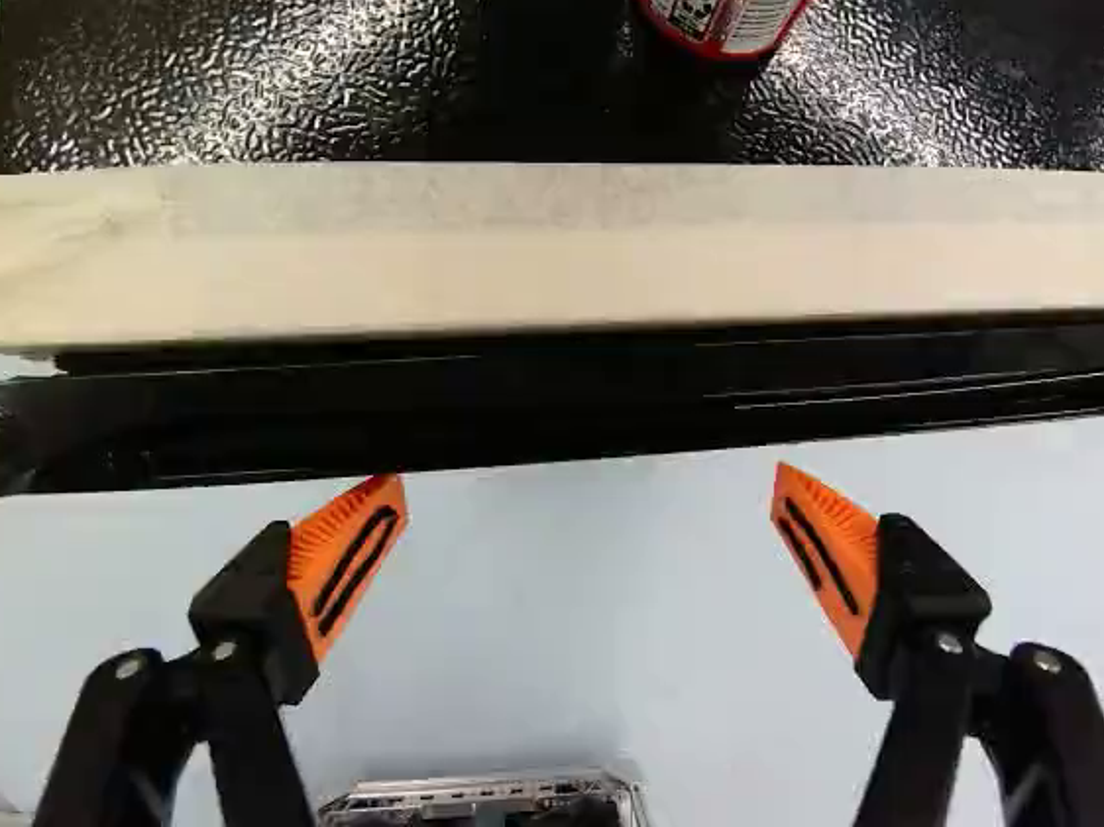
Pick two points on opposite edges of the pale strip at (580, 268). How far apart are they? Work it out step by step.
Real size ≈ 4.9 cm
Endpoints: (577, 166), (583, 325)
Size in pixels = √((583 - 577)² + (325 - 166)²) = 159 px
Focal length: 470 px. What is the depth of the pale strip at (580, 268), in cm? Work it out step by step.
Depth = focal length · real size / size in pixels = 470 · 4.9 / 159 = 14.5 cm
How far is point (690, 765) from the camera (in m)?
0.905
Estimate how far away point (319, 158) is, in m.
0.137
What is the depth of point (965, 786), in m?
0.968
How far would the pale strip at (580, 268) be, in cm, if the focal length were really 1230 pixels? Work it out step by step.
Depth = focal length · real size / size in pixels = 1230 · 4.9 / 159 = 37.9 cm
